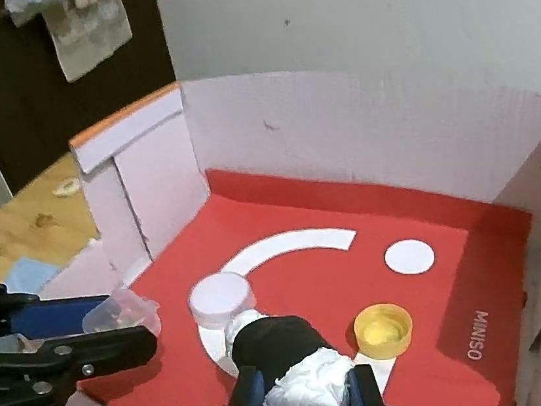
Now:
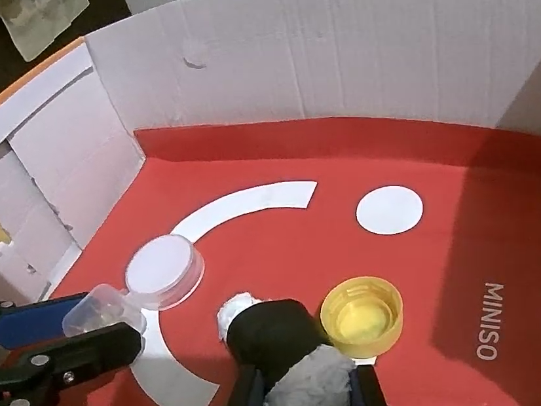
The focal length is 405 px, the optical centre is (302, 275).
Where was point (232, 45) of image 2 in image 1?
[306, 118]
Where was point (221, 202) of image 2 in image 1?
[278, 238]
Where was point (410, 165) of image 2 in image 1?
[428, 225]
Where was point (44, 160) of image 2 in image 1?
[138, 180]
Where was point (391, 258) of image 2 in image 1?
[407, 291]
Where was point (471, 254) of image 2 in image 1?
[466, 291]
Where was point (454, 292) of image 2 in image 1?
[453, 315]
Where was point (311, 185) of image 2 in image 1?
[351, 233]
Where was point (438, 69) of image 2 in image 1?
[455, 157]
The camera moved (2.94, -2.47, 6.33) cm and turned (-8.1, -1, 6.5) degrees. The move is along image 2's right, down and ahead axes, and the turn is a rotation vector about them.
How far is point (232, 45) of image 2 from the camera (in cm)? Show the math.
Same point in image 1: (306, 118)
Lens distortion: too large to triangulate
Estimated depth ≈ 18.6 cm
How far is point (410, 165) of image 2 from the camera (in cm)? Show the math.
Same point in image 1: (428, 225)
Lens distortion: too large to triangulate
Estimated depth ≈ 20.2 cm
